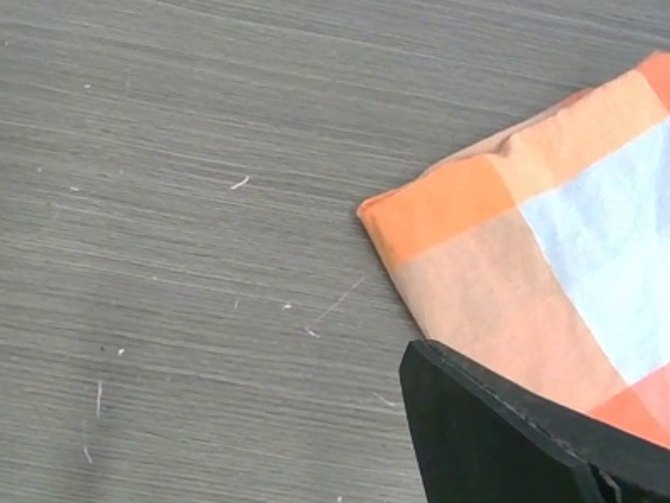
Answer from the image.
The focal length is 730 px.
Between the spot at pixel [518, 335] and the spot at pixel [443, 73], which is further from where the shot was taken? the spot at pixel [443, 73]
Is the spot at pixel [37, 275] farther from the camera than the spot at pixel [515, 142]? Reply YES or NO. NO
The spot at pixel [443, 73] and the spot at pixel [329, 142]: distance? 3.5 inches
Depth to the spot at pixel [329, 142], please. 16.4 inches
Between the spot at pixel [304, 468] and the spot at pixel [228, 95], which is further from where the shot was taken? the spot at pixel [228, 95]
